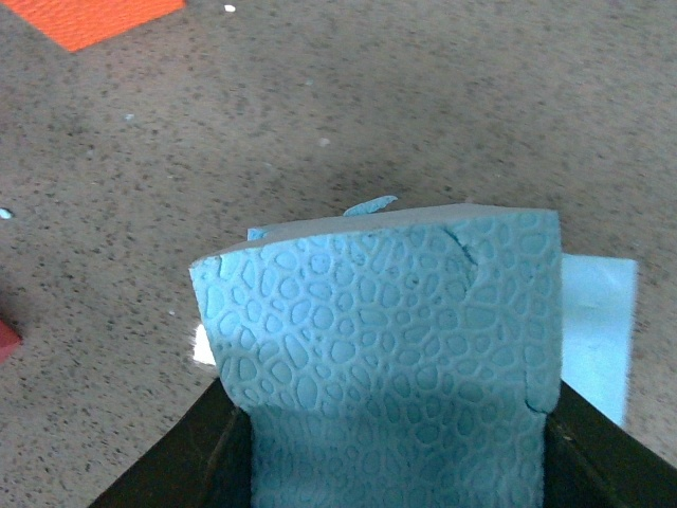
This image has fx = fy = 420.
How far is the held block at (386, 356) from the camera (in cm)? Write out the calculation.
Real span ≈ 5.8 cm
Opposite edges: (214, 356), (561, 356)
Span in pixels = 561 − 214 = 347 px
Distance = focal length × real span / span in pixels = 420 × 5.8 / 347 = 7.0 cm
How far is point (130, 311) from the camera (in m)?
0.20
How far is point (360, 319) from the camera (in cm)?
6.9
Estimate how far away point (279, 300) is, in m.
0.07
